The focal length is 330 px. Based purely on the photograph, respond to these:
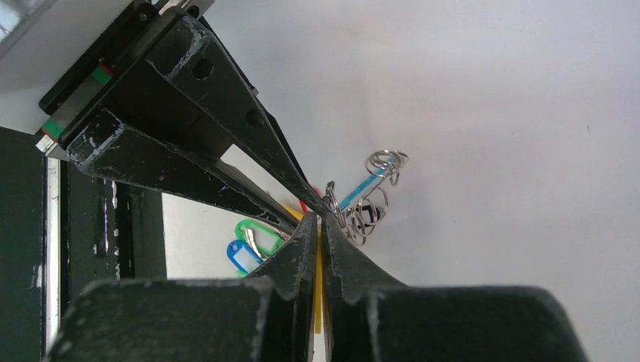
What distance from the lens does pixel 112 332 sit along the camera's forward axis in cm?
3.0

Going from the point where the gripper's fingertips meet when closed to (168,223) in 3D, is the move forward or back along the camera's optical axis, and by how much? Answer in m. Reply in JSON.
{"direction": "forward", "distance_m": 0.168}

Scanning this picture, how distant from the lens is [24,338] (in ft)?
0.905

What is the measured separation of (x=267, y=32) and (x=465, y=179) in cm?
28.6

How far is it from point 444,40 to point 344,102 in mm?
163

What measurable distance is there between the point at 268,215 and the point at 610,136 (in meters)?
0.486

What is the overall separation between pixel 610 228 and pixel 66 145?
0.528m

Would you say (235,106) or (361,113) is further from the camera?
(361,113)

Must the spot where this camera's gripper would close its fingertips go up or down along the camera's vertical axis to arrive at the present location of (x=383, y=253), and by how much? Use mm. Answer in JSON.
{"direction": "down", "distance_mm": 59}

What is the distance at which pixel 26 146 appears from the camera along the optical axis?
306 mm

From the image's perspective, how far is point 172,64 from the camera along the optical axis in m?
0.107

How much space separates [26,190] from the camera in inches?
11.75

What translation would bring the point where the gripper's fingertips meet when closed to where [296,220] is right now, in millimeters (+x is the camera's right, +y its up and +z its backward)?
(-13, -4, -30)

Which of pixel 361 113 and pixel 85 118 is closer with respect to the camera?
pixel 85 118

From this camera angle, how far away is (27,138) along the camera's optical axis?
12.12 inches

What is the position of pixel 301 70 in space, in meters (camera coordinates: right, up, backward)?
(-0.025, 0.127, -0.371)

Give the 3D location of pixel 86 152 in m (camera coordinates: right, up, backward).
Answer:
(-0.078, 0.009, -0.106)

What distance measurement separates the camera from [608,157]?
1.358 feet

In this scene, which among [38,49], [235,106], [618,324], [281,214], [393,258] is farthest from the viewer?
[618,324]

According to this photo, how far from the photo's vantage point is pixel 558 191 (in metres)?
0.393

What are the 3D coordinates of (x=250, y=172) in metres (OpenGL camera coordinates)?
(-0.070, 0.009, -0.312)

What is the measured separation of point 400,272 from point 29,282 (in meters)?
0.347

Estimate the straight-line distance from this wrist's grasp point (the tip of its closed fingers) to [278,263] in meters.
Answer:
0.063

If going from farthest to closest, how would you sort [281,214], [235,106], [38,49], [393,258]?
[393,258] > [281,214] > [235,106] > [38,49]

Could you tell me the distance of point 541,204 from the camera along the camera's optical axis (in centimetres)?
38.6

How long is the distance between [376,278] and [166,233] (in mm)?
292

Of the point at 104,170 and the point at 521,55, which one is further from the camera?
the point at 521,55
